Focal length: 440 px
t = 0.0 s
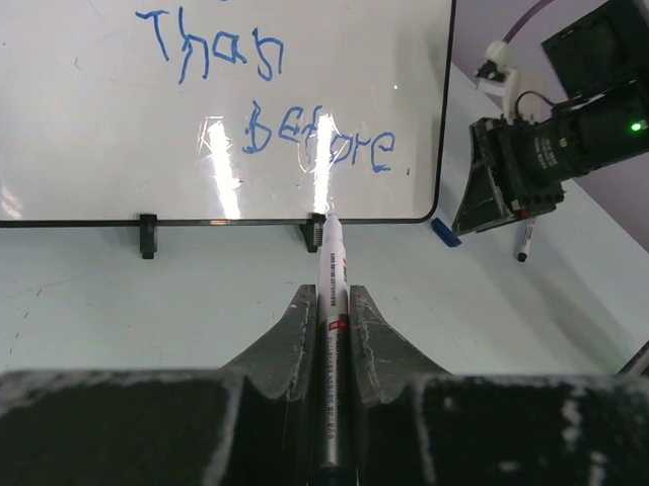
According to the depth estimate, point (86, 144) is 35 cm from the camera.
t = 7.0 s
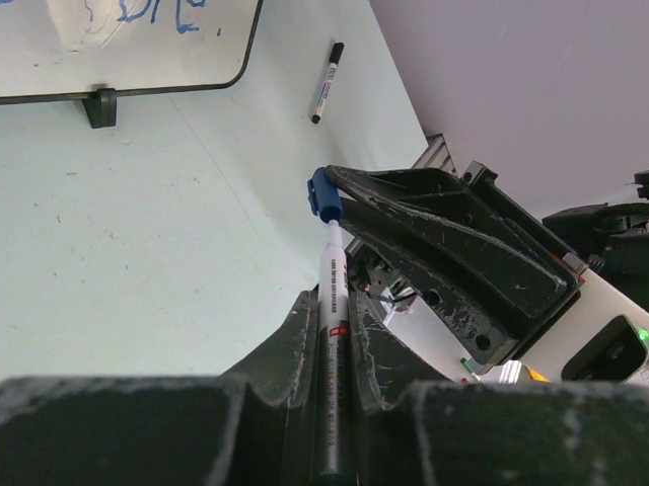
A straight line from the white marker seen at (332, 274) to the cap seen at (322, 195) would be 8 cm long.
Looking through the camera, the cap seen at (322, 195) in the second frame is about 21 cm away.
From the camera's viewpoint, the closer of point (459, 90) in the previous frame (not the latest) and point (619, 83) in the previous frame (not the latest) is point (619, 83) in the previous frame (not the latest).
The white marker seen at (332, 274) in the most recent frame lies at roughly 14 cm from the camera.
